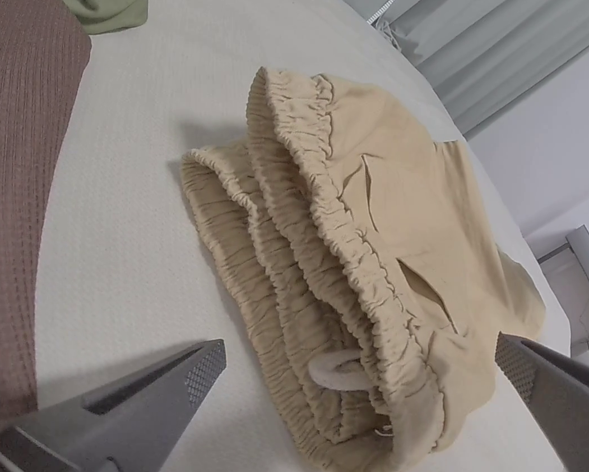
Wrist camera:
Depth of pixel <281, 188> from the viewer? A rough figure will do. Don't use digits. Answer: Ten centimetres
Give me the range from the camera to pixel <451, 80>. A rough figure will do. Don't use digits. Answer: One hundred forty-four centimetres
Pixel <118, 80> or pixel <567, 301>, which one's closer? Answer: Pixel <118, 80>
